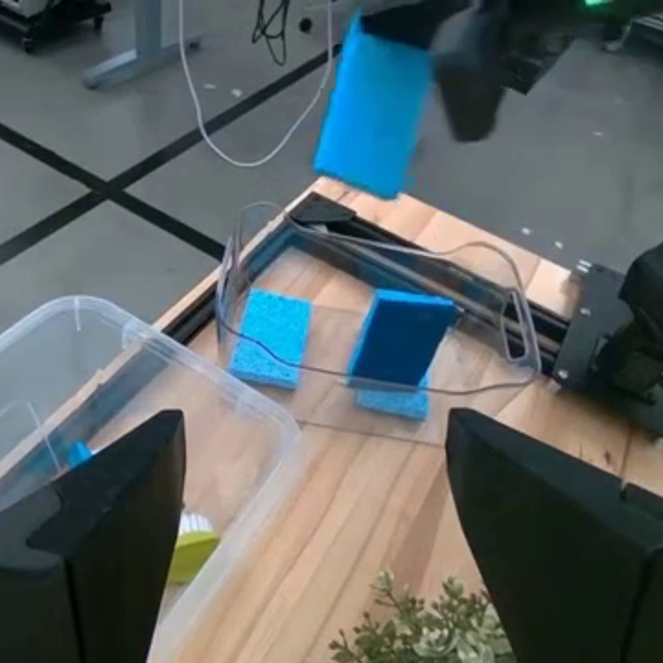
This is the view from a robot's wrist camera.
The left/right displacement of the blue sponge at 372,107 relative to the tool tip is 2.2 in to the right.
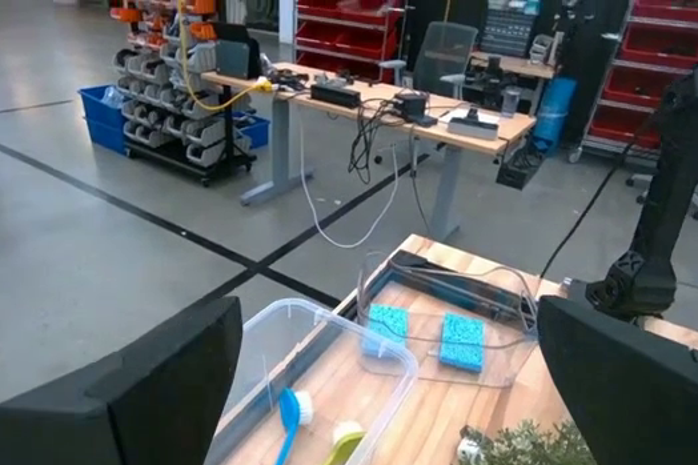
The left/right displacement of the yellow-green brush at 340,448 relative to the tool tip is 1.1 in to the left.
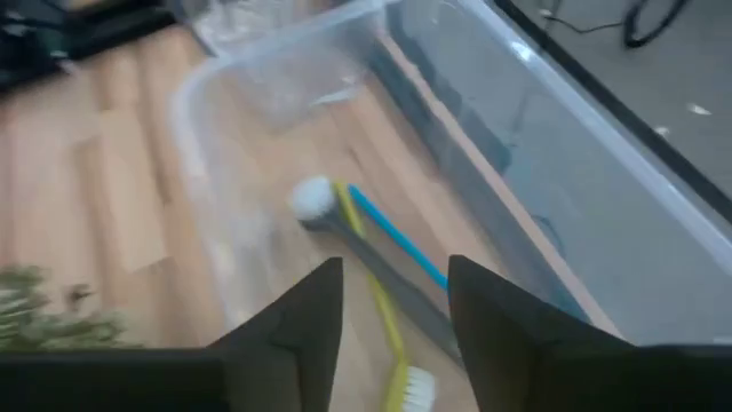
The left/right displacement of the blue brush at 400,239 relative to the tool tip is 0.8 in to the right.
